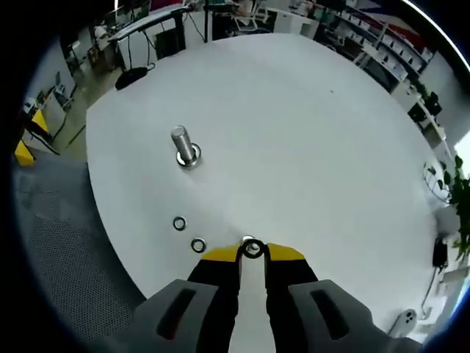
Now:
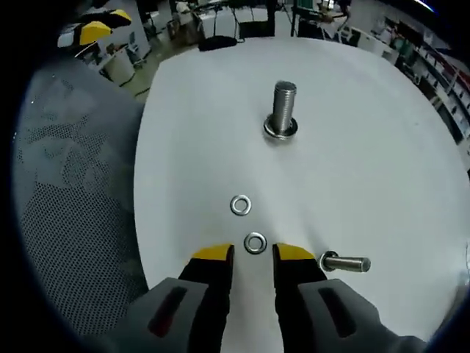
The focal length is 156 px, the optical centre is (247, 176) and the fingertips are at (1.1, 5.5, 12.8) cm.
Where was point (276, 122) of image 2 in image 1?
[183, 154]
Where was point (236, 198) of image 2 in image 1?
[176, 218]
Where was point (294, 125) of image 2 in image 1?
[198, 150]
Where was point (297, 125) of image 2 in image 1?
[200, 149]
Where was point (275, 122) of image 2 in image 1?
[183, 155]
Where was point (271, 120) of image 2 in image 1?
[180, 153]
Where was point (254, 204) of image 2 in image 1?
[188, 219]
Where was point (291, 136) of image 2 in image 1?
[199, 159]
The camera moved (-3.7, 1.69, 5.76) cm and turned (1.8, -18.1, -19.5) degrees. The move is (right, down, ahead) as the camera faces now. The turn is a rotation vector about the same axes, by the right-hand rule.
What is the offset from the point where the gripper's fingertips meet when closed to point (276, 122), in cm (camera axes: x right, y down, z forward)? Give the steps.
Same point in image 1: (183, 154)
Lens distortion: too large to triangulate
Depth by eye ≈ 14.6 cm
Right of the camera ≈ 2.9 cm
Down from the camera ≈ -5.3 cm
From the fingertips = (right, down, depth) − fingertips = (2.9, -5.3, 14.6) − (1.1, 5.5, 12.8) = (1.8, -10.8, 1.8) cm
Between the fingers? no
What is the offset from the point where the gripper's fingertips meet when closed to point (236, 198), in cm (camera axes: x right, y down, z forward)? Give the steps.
Same point in image 1: (176, 218)
Lens distortion: too large to triangulate
Depth by eye ≈ 14.1 cm
Right of the camera = (x − centre x) × depth / focal length = (236 − 247) × 14.1 / 156 = -1.0 cm
Down from the camera = (y − centre y) × depth / focal length = (198 − 176) × 14.1 / 156 = 2.0 cm
From the fingertips = (right, down, depth) − fingertips = (-1.0, 2.0, 14.1) − (1.1, 5.5, 12.8) = (-2.1, -3.5, 1.3) cm
Between the fingers? no
